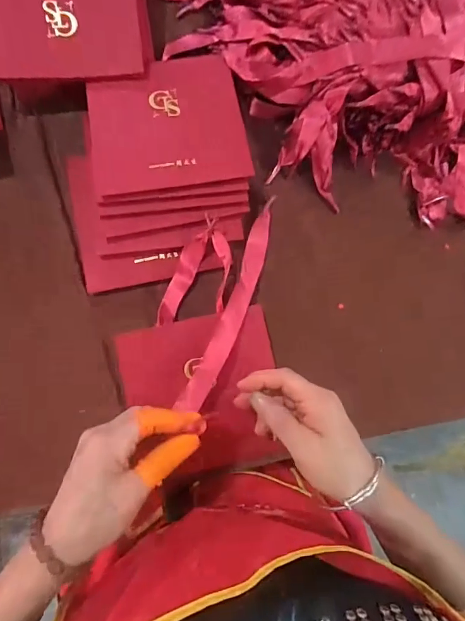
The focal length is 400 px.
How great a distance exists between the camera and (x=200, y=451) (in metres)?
0.403

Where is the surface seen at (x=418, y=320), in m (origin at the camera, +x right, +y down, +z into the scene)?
(0.190, 0.010, 0.407)

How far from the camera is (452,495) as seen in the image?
2.969 ft

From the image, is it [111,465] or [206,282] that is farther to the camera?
[206,282]

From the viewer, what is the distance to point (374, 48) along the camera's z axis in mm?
355

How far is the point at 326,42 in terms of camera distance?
37.2 cm

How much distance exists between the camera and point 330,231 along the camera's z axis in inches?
15.99

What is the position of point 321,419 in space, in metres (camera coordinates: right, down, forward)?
(0.065, 0.079, 0.289)

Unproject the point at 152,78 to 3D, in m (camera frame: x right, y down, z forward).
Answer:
(-0.076, -0.221, 0.379)

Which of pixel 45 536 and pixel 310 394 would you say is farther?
pixel 310 394

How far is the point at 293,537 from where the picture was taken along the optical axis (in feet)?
0.845

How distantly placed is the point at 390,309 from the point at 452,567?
0.726ft

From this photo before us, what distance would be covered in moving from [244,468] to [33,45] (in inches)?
17.61

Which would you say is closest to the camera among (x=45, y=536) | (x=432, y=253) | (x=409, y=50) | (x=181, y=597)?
(x=181, y=597)

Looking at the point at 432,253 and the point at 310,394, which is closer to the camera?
the point at 310,394

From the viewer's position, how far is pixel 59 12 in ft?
1.188

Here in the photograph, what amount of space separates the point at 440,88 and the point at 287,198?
0.555ft

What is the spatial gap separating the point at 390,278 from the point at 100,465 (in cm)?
31.8

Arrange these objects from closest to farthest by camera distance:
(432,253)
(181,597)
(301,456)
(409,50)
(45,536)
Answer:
(181,597) < (45,536) < (301,456) < (409,50) < (432,253)

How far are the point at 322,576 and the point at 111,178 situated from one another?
34.0 centimetres

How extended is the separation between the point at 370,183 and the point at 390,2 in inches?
6.01

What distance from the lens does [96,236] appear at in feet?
1.220

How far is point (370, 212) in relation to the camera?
406mm
